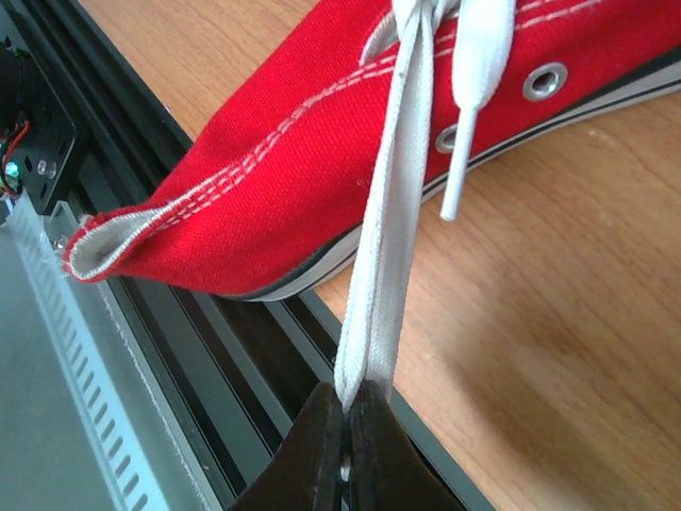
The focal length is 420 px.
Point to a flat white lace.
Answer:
[388, 267]

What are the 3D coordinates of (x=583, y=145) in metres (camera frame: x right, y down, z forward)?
(0.066, -0.030, 0.112)

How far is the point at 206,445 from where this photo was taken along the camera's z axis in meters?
0.185

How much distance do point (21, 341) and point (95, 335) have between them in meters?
0.101

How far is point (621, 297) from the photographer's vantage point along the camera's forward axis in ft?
0.345

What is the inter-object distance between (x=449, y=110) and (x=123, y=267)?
0.092 meters

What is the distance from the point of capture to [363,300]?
8.9 cm

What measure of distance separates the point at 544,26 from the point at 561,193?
0.054 metres

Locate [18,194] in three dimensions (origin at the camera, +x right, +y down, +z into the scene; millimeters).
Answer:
(-236, -44, 301)

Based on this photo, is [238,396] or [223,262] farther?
[238,396]

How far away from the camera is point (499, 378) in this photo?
0.120m

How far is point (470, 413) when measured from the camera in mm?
124

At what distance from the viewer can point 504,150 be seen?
12.0cm

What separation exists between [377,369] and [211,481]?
0.438ft

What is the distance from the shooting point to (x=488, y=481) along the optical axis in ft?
0.393

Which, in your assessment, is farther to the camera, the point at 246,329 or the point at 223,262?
the point at 246,329

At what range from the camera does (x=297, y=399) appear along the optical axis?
16.4 cm

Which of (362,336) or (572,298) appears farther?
(572,298)
